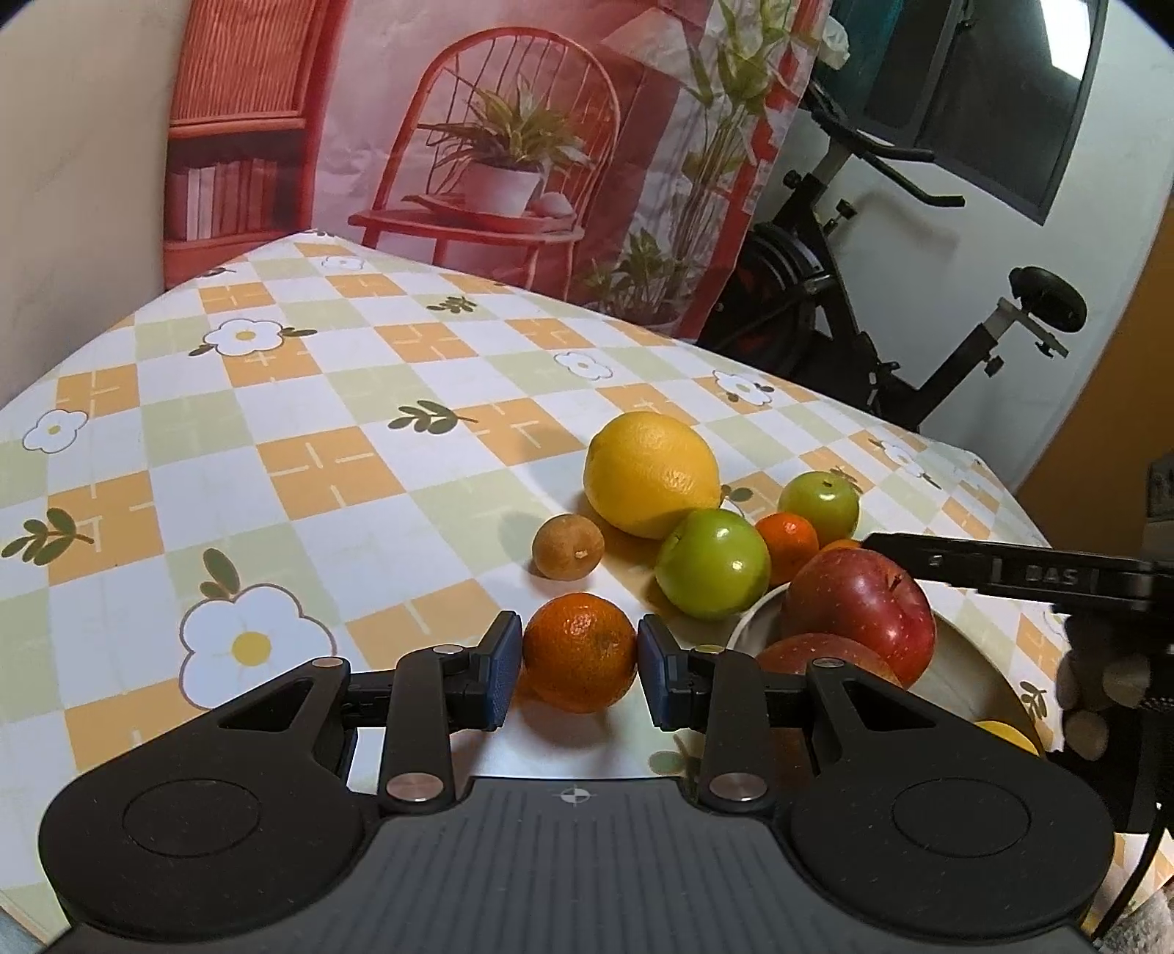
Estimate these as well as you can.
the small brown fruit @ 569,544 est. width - 2.8 cm
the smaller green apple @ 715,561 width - 4.6 cm
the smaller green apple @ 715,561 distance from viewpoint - 20.9 cm
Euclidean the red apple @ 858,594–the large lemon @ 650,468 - 10.1 cm
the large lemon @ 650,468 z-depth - 23.2 cm
